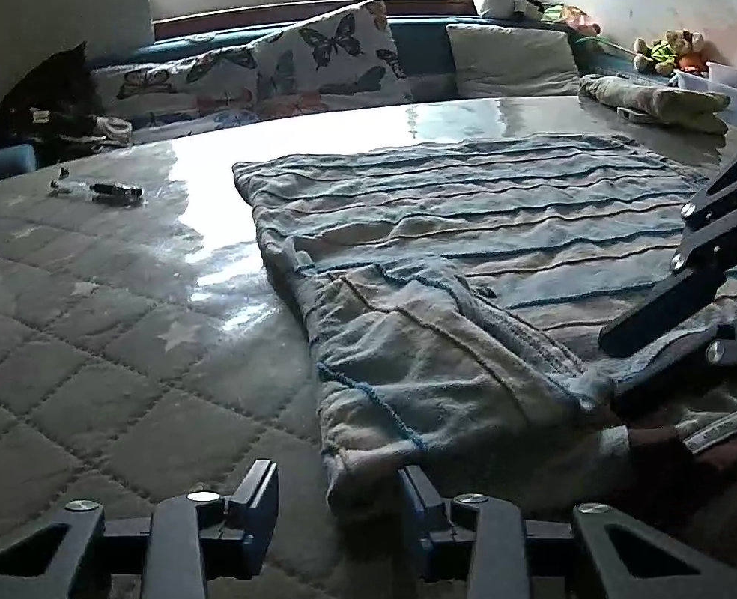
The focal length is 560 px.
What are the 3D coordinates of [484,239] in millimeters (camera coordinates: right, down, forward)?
(75, -39, 357)

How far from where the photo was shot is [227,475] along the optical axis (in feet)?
0.638

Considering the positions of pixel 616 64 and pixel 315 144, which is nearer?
pixel 315 144

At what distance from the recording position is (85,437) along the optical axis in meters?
0.210

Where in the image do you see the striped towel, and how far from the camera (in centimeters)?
[484,263], 32.7 centimeters

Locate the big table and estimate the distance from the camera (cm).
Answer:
(72,353), 26.1 cm

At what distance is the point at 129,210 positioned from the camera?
0.432 meters

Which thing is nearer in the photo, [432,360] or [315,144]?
[432,360]

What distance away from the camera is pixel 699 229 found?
7.78 inches

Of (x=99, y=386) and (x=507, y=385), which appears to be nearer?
(x=507, y=385)

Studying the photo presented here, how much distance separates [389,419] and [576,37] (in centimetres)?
268.6

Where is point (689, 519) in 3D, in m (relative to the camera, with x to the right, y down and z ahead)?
(0.117, 0.076, 0.165)

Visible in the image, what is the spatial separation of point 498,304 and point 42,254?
328 millimetres

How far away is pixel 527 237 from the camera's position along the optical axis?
1.166 ft

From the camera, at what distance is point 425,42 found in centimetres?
213.2

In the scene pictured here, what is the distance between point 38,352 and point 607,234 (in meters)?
0.366

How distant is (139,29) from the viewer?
1.841m

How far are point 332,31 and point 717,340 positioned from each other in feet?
6.680

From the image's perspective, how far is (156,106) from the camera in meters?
1.754
